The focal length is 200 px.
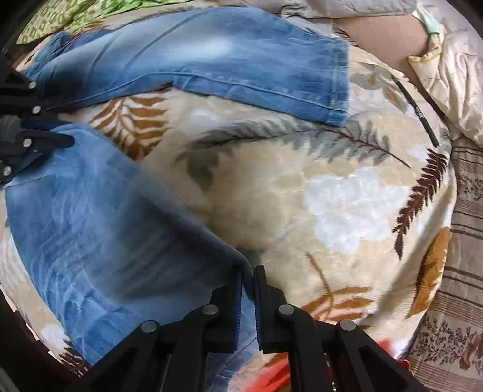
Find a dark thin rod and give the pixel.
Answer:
[419, 112]

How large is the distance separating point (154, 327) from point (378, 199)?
0.710 ft

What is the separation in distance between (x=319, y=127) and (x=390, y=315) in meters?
0.197

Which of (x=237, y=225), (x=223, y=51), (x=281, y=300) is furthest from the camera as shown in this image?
(x=223, y=51)

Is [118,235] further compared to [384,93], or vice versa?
[384,93]

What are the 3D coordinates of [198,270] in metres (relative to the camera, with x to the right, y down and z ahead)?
(-0.029, 0.049, 0.122)

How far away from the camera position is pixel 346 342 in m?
0.048

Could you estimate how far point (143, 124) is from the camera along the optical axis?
0.537 feet

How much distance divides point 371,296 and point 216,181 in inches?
7.25

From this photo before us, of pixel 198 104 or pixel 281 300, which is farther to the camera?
pixel 198 104

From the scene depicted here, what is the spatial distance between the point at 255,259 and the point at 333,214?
8.1 cm

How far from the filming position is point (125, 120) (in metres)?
0.163

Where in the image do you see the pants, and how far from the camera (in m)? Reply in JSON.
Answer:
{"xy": [96, 217], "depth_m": 0.119}

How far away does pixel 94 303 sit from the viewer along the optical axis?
115 mm

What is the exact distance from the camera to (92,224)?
12.0cm

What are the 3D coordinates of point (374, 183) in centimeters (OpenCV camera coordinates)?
(14.0, -1.7, 17.6)

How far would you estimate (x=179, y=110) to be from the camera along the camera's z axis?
170 millimetres

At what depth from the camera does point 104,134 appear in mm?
158

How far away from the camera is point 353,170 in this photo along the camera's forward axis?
0.177m
